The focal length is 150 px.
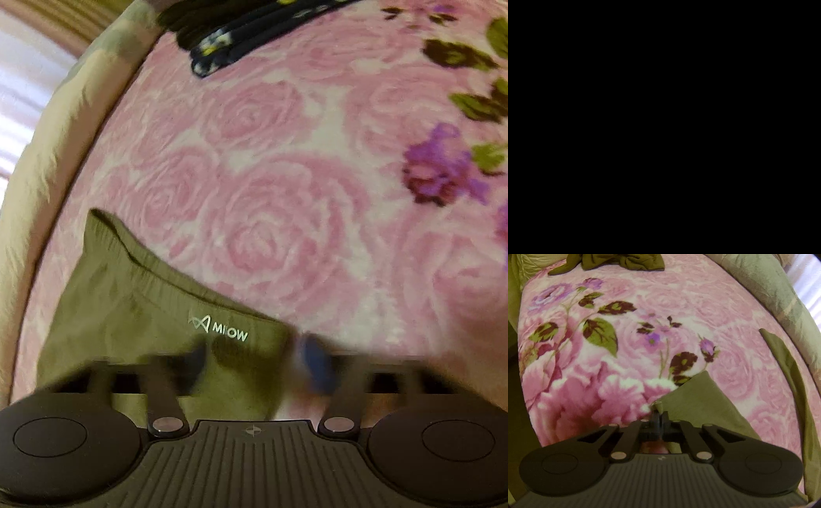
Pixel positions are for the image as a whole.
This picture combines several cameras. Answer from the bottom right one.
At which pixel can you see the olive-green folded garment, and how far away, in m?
(701, 403), 0.180 m

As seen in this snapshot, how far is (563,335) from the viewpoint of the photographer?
0.587ft

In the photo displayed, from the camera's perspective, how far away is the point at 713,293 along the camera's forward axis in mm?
335

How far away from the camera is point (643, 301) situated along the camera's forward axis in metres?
0.248

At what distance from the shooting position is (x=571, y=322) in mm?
190

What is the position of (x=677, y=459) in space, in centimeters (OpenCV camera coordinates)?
(0.7, 3.6, 5.9)

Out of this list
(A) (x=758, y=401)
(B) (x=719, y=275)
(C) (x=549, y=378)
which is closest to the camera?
(C) (x=549, y=378)

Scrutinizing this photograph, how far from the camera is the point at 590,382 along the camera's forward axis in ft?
0.540

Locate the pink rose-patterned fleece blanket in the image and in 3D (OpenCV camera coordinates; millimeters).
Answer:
(684, 304), at (48, -153, 273)

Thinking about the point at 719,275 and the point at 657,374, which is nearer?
the point at 657,374

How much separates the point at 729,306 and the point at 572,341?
1.220 feet

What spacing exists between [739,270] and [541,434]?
2.495 ft

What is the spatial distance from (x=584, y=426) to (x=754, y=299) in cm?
64.2

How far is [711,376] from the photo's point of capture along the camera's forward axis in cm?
21.4

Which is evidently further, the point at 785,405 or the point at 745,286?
the point at 745,286

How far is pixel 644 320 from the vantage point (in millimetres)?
228

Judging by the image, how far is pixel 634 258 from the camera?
0.276m

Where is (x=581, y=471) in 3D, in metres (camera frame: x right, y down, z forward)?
(-0.033, 0.038, 0.045)

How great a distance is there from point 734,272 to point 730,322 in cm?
38.8
